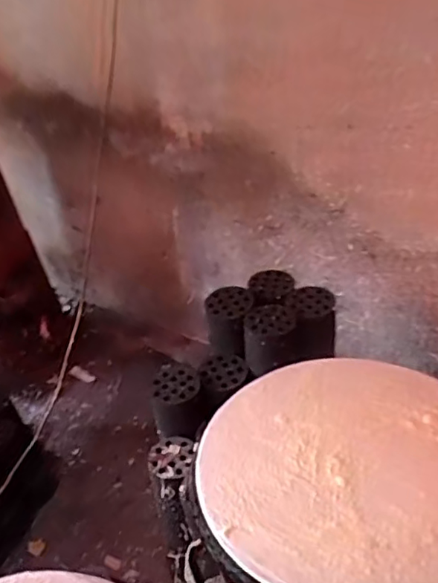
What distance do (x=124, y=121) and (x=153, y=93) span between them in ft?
0.609

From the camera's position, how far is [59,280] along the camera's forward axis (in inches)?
92.75

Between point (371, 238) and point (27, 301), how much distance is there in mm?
1136

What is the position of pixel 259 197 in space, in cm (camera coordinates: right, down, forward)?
(10.8, -24.6, 152.0)

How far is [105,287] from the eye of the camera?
6.989 feet

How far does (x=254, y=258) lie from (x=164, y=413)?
706 millimetres

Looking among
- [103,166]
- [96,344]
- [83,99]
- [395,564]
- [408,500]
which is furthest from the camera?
[96,344]

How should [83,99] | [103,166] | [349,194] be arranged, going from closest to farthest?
[349,194] → [83,99] → [103,166]

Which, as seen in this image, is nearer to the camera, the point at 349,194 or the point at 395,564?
the point at 395,564

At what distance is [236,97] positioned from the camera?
51.45 inches

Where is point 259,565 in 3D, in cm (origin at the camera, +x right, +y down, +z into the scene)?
(4.3, 28.8, 58.4)

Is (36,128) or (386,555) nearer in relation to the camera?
(386,555)

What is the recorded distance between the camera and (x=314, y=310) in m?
1.139

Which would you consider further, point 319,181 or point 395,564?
point 319,181

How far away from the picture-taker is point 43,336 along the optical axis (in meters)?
1.953

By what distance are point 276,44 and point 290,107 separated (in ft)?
0.515

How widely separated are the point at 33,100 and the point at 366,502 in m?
1.579

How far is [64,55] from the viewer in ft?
4.939

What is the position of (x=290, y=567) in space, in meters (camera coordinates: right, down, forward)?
(0.074, 0.286, 0.576)

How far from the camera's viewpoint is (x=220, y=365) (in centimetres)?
115.0

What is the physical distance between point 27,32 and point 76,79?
0.199 metres

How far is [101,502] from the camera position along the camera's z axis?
1.678m

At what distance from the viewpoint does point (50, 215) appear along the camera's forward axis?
2128mm
